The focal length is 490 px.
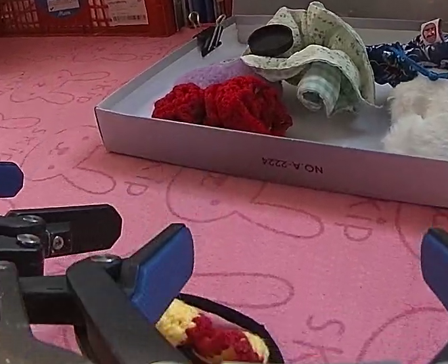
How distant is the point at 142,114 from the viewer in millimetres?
375

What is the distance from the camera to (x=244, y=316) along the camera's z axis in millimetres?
200

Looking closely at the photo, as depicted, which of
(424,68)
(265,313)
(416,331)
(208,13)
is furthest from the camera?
(208,13)

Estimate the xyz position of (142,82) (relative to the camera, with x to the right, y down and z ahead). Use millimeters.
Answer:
(-66, -77, 381)

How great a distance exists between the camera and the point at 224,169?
304mm

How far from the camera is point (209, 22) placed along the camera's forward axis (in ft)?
1.857

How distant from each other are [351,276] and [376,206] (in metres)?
0.054

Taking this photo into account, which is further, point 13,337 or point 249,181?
point 249,181

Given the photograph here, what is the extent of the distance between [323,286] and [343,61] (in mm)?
154

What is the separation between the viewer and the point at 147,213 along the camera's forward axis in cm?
28.9

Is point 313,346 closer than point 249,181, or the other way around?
point 313,346

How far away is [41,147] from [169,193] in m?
0.143

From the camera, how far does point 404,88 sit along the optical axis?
27.4cm

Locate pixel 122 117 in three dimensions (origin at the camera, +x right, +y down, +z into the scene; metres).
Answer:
(-0.069, -0.041, 0.324)

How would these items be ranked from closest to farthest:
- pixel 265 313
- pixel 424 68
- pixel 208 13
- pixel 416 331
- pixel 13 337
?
pixel 13 337 → pixel 416 331 → pixel 265 313 → pixel 424 68 → pixel 208 13

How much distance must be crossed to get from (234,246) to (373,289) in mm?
76

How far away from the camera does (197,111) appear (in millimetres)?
314

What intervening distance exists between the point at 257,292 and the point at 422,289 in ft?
0.250

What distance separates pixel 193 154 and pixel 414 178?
0.451 ft

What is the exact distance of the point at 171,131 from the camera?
308 mm

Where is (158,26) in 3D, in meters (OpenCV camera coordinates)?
(-0.084, -0.186, 0.573)

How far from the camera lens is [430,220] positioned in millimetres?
242
